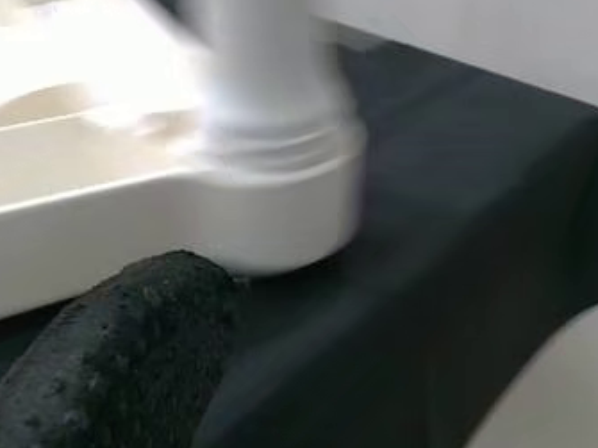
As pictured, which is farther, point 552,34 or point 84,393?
point 552,34

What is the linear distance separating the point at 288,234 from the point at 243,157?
31 mm

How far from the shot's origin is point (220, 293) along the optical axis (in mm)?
99

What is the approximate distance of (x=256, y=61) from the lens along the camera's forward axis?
230 mm

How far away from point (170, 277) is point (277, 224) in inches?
6.37

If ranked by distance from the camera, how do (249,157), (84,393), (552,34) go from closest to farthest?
1. (84,393)
2. (249,157)
3. (552,34)

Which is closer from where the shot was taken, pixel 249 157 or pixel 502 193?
pixel 249 157

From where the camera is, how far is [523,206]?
0.336m

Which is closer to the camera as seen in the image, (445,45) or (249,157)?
(249,157)

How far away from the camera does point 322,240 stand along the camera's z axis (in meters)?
0.258

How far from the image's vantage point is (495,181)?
342 mm

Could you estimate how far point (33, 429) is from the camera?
6.5 cm

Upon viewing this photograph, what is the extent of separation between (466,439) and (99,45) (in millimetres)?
294

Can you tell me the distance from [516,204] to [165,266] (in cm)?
26.5

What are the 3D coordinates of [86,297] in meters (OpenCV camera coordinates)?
(-0.024, 0.008, 0.085)

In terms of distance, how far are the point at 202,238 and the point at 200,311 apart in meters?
0.163

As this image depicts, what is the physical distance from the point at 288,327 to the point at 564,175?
19.7cm

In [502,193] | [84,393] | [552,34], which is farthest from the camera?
[552,34]

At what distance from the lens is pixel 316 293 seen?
0.856 ft

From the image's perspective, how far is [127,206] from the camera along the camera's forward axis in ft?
0.790

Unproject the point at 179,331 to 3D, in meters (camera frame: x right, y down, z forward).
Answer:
(-0.013, 0.012, 0.085)

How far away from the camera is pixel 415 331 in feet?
0.915

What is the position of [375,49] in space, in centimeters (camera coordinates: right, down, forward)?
(5.3, -12.1, 49.5)
